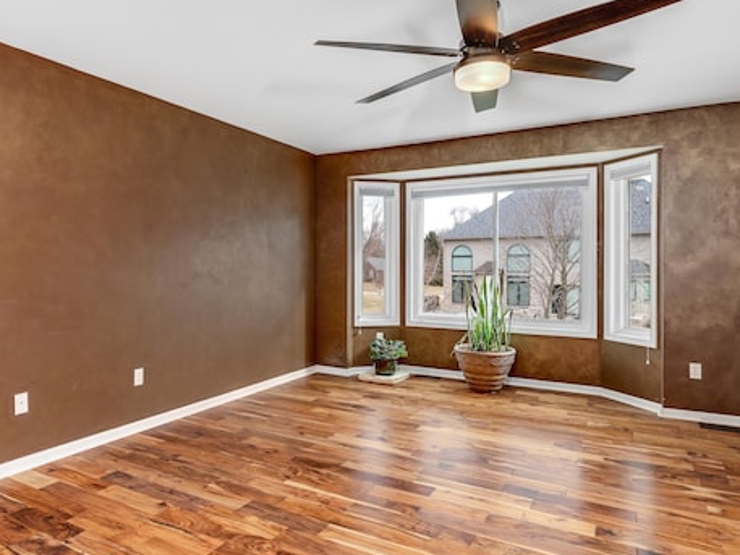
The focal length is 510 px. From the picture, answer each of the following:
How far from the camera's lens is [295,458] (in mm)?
3071

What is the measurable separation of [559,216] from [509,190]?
54 cm

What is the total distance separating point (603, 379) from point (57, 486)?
439 centimetres

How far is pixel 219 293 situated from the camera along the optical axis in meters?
4.23

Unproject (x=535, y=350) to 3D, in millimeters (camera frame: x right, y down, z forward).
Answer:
(1588, 706, 5087)

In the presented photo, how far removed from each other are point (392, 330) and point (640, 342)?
2345 millimetres

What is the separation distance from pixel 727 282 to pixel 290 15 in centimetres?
362

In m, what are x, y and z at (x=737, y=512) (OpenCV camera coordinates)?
(1.73, 1.11, 2.55)

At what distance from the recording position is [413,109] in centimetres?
398

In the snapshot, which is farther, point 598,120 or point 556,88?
point 598,120

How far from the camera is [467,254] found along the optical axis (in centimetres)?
550

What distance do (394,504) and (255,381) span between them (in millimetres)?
2447

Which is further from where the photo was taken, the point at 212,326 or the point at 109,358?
the point at 212,326

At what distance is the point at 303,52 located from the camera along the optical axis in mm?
2902

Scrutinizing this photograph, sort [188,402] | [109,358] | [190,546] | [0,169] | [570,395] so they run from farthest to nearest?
[570,395] > [188,402] > [109,358] > [0,169] > [190,546]

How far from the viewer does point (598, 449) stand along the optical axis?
337 cm

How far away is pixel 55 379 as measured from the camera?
298cm

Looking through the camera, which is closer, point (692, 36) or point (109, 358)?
point (692, 36)

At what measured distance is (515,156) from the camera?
15.4ft

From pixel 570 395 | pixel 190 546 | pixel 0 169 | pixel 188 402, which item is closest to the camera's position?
pixel 190 546

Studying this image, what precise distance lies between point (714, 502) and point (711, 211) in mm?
2256

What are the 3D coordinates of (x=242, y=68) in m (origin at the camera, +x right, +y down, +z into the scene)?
(-0.80, -1.30, 3.12)

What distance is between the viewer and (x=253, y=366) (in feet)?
15.2
